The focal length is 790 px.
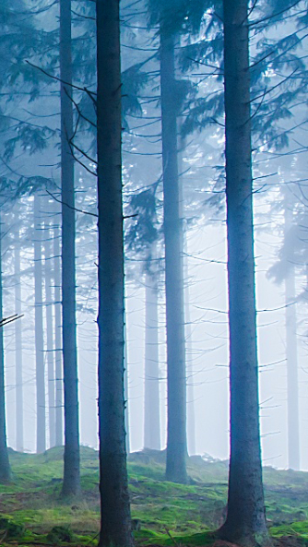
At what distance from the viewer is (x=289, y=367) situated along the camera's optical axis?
151ft

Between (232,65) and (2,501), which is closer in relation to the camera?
(232,65)

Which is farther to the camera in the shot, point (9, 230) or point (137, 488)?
point (9, 230)

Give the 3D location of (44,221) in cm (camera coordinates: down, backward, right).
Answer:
(-232, -3489, -490)

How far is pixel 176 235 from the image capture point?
71.9ft

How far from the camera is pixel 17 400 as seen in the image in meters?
47.7

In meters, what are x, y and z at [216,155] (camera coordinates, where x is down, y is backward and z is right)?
(-5.31, -35.55, 2.76)

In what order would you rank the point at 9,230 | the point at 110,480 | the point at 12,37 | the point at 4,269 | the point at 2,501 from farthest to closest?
the point at 4,269
the point at 9,230
the point at 12,37
the point at 2,501
the point at 110,480

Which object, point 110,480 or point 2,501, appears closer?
point 110,480

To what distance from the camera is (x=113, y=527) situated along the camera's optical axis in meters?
9.82

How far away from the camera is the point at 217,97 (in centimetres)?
1902

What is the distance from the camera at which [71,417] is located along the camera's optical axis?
17041 millimetres

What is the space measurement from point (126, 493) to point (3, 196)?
651 inches

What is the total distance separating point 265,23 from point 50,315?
24126 mm

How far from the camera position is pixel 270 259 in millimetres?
65099

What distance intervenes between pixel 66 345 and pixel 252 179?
7.14 meters

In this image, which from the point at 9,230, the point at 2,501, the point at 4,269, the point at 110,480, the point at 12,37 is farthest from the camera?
the point at 4,269

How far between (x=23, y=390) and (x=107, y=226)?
2237 inches

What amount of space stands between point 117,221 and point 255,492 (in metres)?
4.20

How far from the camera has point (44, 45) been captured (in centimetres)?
1980

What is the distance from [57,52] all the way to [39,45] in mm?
2891

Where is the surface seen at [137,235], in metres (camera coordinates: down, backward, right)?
(-0.99, -20.42, -0.43)

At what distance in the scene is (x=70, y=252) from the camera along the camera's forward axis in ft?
57.5
